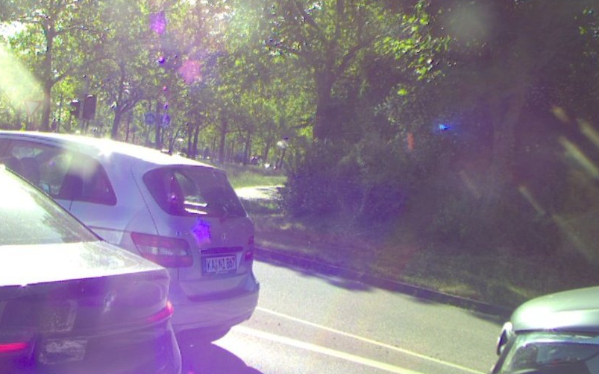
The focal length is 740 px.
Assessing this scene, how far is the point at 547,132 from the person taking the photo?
1804 cm

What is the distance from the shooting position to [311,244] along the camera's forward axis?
49.2 feet

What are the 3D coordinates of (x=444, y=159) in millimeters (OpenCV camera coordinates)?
(3270, -628, 17950)

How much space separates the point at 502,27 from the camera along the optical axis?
12426 mm

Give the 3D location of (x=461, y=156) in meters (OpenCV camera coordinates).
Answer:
(3.72, -0.70, 18.34)

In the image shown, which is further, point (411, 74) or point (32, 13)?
point (32, 13)

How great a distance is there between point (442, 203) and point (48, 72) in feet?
77.6

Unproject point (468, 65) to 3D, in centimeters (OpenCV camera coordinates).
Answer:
(290, -209, 1368)

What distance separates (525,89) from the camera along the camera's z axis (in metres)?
13.7

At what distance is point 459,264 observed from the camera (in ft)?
45.0

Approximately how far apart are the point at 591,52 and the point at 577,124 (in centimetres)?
558

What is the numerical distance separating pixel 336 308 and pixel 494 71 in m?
6.22

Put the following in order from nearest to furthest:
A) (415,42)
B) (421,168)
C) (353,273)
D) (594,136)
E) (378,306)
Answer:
(378,306) → (353,273) → (415,42) → (421,168) → (594,136)

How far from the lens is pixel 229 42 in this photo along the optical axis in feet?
101

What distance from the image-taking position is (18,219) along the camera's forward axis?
9.88 feet

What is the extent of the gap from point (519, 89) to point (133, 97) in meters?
33.7

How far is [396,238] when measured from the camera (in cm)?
1540

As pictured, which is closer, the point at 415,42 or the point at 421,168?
the point at 415,42

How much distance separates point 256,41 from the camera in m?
29.4

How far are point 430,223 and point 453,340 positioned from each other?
7.40 m

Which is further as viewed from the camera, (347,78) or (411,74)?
(347,78)

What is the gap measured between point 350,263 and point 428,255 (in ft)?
6.59

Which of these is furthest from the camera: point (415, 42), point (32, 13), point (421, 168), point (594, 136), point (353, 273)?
point (32, 13)
